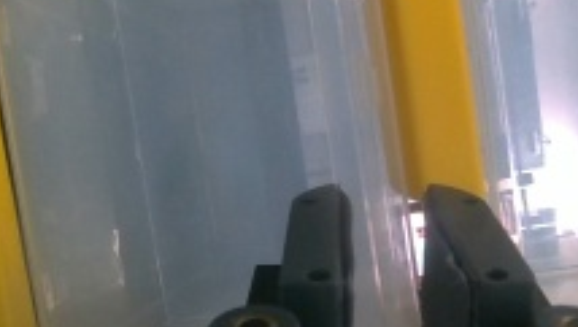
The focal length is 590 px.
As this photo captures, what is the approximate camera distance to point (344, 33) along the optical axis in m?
0.090

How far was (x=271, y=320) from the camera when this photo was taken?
0.225ft

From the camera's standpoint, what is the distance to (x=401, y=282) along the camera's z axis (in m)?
0.087

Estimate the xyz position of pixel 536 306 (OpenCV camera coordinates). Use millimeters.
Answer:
(30, 17, 67)

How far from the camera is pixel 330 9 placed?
0.295ft

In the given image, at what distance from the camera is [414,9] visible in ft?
0.299

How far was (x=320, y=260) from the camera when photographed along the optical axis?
0.076 metres

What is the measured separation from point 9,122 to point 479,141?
0.077 meters

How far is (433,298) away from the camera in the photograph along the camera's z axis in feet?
0.267

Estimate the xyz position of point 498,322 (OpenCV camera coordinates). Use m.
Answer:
(0.025, 0.019, 0.068)

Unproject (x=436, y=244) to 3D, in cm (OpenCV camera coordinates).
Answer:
(2.1, 1.2, 8.2)

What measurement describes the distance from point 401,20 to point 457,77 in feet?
0.049

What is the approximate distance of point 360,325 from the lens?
0.087 metres

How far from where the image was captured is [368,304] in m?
0.087

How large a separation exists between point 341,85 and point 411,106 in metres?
0.012
